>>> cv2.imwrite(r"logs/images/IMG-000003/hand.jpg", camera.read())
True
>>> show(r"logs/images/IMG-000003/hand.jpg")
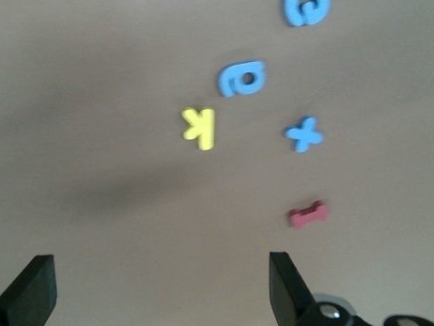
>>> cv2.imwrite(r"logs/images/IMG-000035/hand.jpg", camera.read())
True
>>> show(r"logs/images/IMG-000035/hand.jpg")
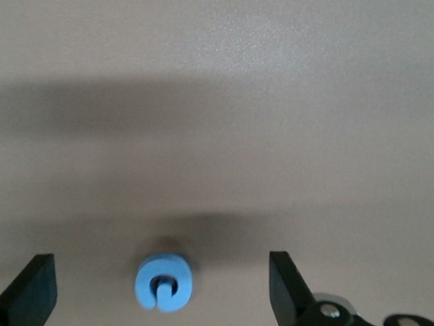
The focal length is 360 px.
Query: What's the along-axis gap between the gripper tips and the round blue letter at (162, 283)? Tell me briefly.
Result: The round blue letter at (162, 283): 3.4 cm.
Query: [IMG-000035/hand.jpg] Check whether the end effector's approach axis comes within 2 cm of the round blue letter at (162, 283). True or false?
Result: false
